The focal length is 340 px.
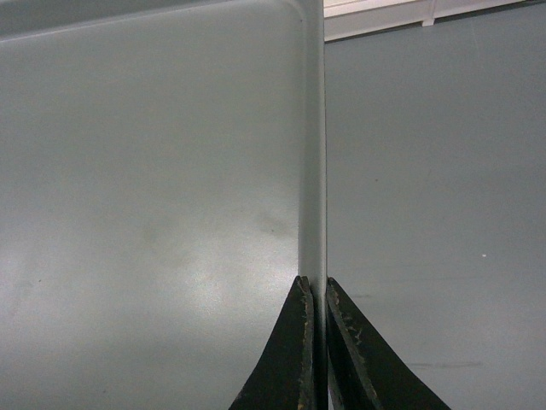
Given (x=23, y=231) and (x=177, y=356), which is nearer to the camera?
(x=177, y=356)

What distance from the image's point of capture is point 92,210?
13.2 centimetres

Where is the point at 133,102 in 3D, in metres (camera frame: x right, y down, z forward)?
(-0.066, -0.048, 0.151)

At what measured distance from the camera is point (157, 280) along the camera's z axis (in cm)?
11.6

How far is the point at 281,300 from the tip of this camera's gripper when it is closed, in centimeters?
1.2

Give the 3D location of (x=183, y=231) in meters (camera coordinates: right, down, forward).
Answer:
(-0.035, 0.007, 0.121)

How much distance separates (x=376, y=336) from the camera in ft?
0.244

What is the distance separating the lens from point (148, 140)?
0.141 meters

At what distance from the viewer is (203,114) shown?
141 mm

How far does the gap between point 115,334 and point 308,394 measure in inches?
3.14

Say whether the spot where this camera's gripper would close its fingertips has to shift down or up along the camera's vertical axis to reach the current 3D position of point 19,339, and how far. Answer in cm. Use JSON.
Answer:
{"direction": "down", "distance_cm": 2.5}

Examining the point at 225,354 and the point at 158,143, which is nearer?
the point at 225,354

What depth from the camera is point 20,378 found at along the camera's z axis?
0.123 metres

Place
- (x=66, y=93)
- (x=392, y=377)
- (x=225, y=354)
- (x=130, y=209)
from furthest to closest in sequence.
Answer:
(x=66, y=93)
(x=130, y=209)
(x=225, y=354)
(x=392, y=377)

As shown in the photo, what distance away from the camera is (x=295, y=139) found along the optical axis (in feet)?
0.416

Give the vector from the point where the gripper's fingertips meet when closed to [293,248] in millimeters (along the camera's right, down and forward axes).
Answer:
(-5, -11, 11)

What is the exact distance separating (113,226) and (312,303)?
0.084 meters

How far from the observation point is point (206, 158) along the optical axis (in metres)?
0.131

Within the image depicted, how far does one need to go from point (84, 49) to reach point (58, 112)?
0.037 meters

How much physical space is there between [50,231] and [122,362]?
6.1 centimetres

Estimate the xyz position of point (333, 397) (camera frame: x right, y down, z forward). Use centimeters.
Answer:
(1.3, 4.4, 8.1)

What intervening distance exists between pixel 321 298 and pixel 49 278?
102 mm

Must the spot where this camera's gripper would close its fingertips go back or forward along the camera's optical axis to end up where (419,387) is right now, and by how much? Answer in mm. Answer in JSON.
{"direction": "back", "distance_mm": 39}

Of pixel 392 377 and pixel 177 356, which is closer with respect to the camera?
pixel 392 377

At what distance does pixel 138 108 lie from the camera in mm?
149

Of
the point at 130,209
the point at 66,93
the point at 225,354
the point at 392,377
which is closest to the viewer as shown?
the point at 392,377

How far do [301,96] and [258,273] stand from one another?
73 millimetres
